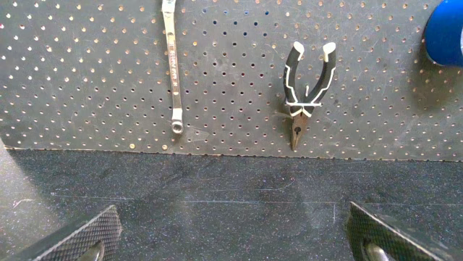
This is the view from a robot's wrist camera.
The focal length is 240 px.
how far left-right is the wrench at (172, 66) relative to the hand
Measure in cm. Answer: Looks like 8.8 centimeters left.
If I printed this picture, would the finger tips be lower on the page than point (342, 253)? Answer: No.
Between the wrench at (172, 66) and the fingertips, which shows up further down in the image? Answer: In the image, the fingertips appear further down.
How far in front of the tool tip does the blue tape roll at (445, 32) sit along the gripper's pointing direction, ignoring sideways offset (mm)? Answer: Roughly 253 millimeters.
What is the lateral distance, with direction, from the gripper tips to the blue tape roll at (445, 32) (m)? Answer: Probably 0.249 meters right.
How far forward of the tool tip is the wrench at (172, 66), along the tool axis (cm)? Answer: 24.1 centimeters forward.
